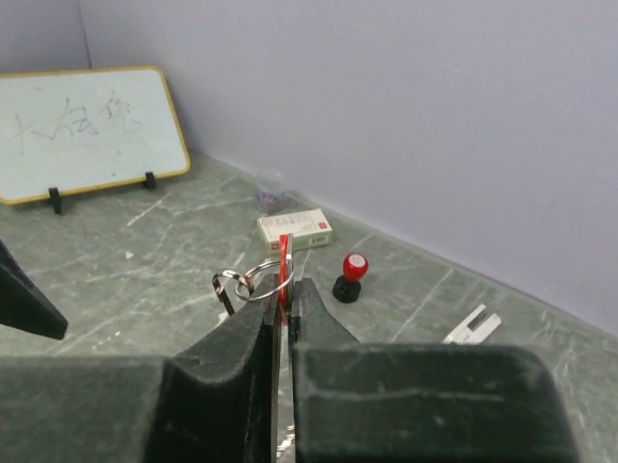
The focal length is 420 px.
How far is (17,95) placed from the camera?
25.97 inches

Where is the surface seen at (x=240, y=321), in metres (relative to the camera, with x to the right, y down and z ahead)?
(-0.016, 0.021, 0.098)

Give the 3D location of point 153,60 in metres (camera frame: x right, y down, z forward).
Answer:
(-0.289, -0.320, 0.776)

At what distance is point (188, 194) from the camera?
29.38 inches

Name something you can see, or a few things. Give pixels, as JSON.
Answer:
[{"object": "red-headed key", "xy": [283, 260]}, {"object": "thin silver keyring", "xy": [258, 282]}]

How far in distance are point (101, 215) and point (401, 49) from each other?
0.52 metres

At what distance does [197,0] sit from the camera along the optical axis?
667mm

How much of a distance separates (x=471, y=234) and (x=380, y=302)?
203 mm

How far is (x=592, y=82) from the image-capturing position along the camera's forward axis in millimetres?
499

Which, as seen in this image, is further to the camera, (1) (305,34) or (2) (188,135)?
(2) (188,135)

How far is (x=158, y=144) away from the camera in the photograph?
0.74 m

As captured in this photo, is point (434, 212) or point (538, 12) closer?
point (538, 12)

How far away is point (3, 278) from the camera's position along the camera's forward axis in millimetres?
202

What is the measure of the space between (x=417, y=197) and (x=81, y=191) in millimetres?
550

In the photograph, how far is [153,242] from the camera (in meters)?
0.65

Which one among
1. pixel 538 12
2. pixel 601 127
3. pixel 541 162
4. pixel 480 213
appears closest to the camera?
pixel 538 12

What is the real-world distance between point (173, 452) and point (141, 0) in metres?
0.84

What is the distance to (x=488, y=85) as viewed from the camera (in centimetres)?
55.4
